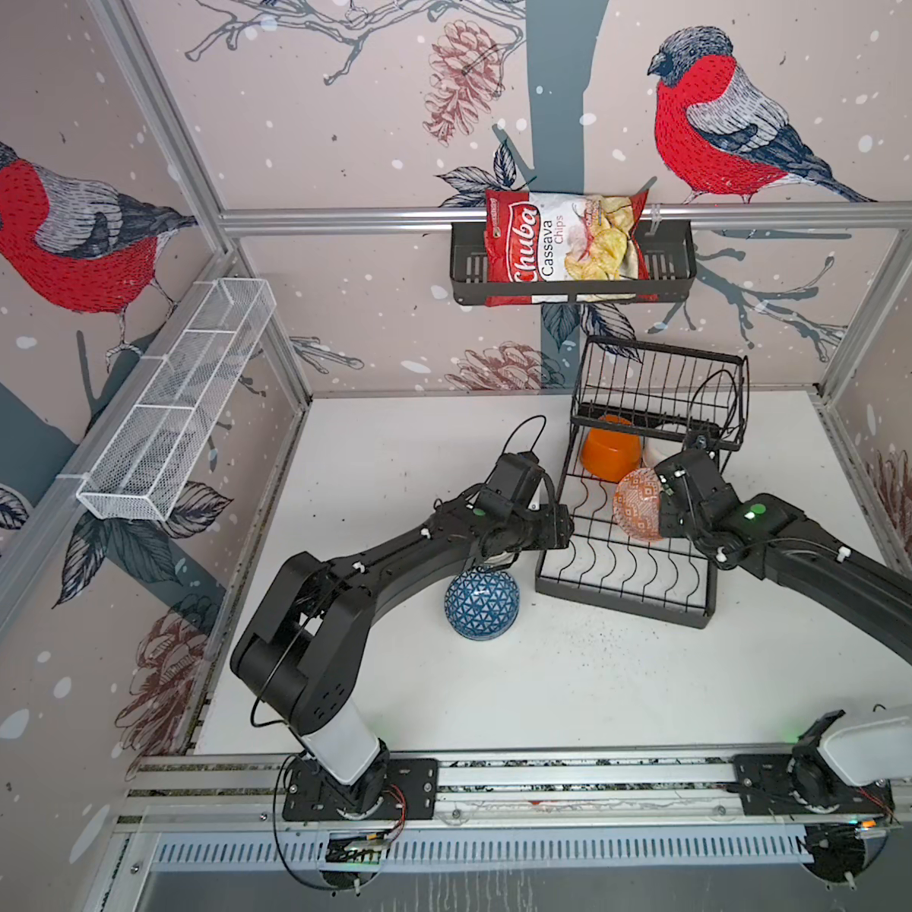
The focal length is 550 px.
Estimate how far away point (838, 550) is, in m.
0.522
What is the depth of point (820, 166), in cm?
90.9
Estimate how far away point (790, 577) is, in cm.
54.6
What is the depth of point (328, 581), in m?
0.496
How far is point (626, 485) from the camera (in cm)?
88.0
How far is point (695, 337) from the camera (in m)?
1.179
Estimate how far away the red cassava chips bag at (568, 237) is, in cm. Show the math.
True size ≈ 14.3 cm
Edge pixels: (568, 190), (568, 284)
Size in the image = 284 - 190 = 94 px
Depth = focal length · true size / size in the image = 550 · 14.3 / 94 = 83.7 cm
